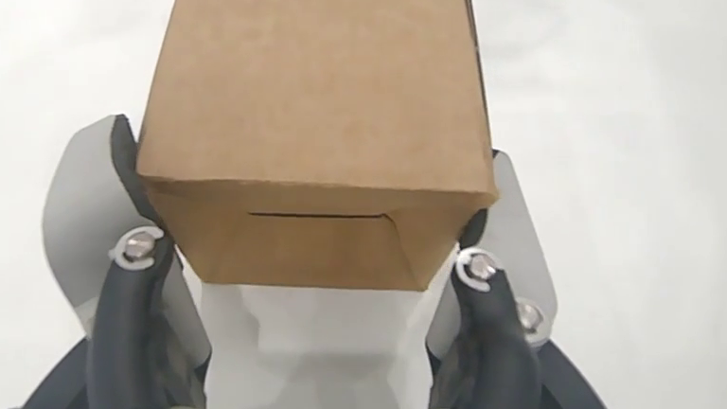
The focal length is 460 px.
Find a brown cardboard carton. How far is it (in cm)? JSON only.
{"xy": [314, 140], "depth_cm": 10.0}
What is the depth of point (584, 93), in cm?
21.7
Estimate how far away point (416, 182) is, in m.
0.10
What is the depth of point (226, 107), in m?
0.10
